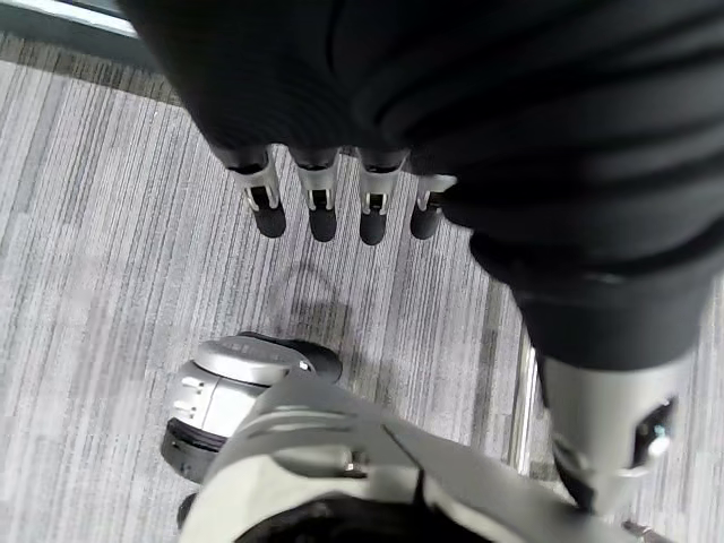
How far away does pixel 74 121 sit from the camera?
510 mm

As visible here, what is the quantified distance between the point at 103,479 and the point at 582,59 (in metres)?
0.691

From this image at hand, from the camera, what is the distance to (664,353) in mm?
63

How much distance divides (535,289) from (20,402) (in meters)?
0.690

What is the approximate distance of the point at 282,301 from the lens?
56.1 centimetres

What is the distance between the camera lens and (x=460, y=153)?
0.211 feet

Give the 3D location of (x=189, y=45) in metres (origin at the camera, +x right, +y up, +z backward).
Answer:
(-0.035, 0.047, -0.068)

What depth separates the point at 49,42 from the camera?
506 mm

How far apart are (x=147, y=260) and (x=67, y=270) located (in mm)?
106

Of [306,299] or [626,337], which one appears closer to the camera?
[626,337]

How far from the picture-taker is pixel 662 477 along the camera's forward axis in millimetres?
695

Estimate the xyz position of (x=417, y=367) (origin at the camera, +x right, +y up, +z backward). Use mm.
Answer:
(81, -127, -603)

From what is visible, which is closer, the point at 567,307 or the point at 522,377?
the point at 567,307

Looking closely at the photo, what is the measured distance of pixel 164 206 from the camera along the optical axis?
531mm

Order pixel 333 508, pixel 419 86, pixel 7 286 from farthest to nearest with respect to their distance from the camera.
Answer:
pixel 7 286 → pixel 333 508 → pixel 419 86

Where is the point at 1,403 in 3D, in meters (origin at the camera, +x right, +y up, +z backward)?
(-0.513, -0.154, -0.489)

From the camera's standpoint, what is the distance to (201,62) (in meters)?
0.072

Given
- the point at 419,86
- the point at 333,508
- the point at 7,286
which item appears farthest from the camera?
the point at 7,286

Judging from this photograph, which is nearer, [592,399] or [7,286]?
[592,399]

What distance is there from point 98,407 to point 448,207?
2.043ft

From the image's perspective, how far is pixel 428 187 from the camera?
14.4 cm

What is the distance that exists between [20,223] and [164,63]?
0.616 meters

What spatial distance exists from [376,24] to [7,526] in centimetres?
76.8
